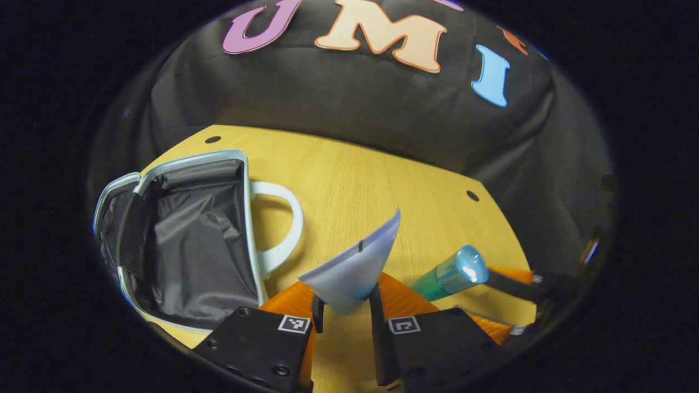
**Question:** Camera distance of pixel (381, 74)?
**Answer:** Looks like 0.351 m.

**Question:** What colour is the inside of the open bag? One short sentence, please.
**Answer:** The inside of the bag is black or dark grey.

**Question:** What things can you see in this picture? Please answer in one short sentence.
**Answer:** I can see an open bag with a handle, a pale bluish object held in gripper jaws, a green and blue cylindrical item, and large letters on a black cloth, all around a wooden table.

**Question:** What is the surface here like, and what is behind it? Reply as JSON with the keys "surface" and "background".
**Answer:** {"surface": "light wood-look tabletop", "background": "black cloth with colourful letters"}

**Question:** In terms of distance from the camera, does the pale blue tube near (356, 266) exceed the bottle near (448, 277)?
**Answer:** no

